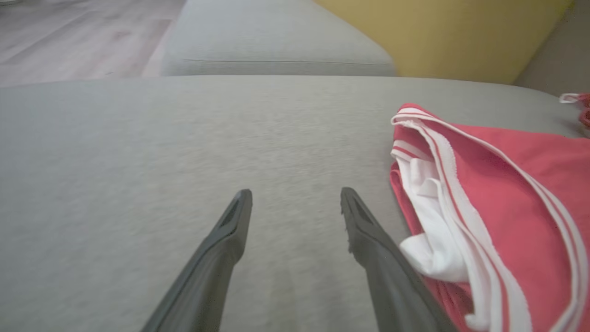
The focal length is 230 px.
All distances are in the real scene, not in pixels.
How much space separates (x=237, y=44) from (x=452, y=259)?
50.9 cm

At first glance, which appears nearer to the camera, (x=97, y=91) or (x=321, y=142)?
(x=321, y=142)

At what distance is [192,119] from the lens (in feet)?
0.681

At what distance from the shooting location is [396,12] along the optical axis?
592 millimetres

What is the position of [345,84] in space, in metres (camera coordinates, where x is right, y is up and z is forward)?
(0.069, 0.124, 0.306)

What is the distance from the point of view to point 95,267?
0.112 meters

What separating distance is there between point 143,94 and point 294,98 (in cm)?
16.5

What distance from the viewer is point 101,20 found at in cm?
162.8

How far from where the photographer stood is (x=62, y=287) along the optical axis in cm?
10.5

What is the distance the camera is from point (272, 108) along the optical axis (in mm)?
233

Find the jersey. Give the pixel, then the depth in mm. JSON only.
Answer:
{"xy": [498, 207], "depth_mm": 125}

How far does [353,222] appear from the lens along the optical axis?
0.276 ft

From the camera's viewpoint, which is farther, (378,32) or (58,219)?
(378,32)

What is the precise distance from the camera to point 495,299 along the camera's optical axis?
0.095 m

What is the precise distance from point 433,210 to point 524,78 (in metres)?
0.746

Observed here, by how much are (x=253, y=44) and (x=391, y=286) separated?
0.521 meters

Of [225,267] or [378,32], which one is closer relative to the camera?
[225,267]

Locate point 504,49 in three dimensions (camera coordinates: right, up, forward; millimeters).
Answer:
(485, 290, 491)
